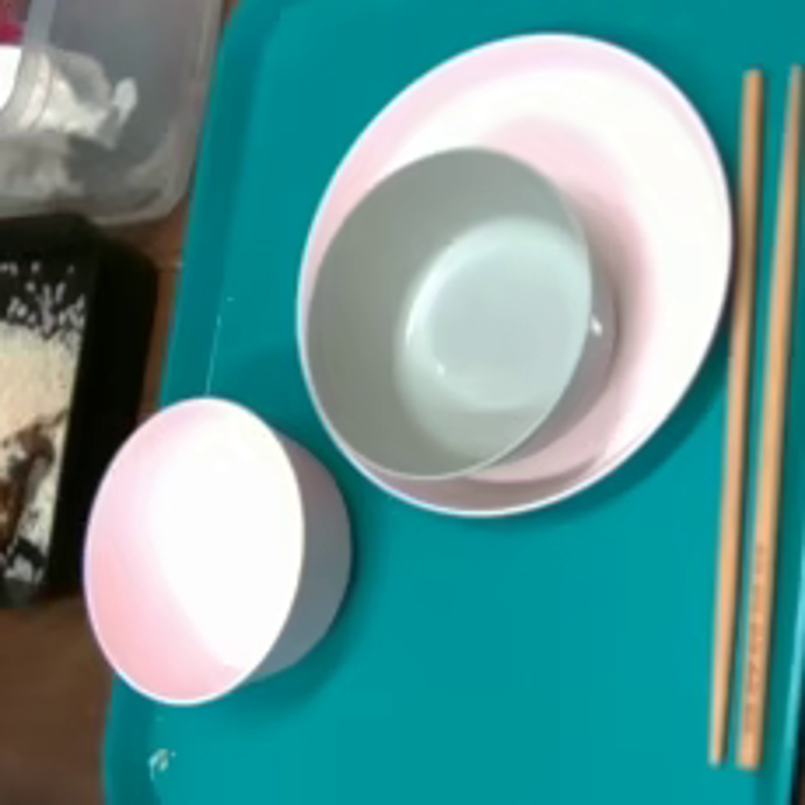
### In terms of actual size, which is smaller: the deeper bowl at (460, 299) or the teal tray at (453, 796)?
deeper bowl

### In which horizontal direction must the pale plate at (547, 96) be translated to be centred in the frame?
left

### quick one: in the image, would the pale plate at (547, 96) go down or up to get to the deeper bowl at (460, 299)?
down

### Going from the pale plate at (547, 96) to the teal tray at (453, 796), what are the camera-frame left/right, up/down and forward/back distances? Measure in m. Count right and up and forward as positive.
(-0.036, -0.264, -0.017)

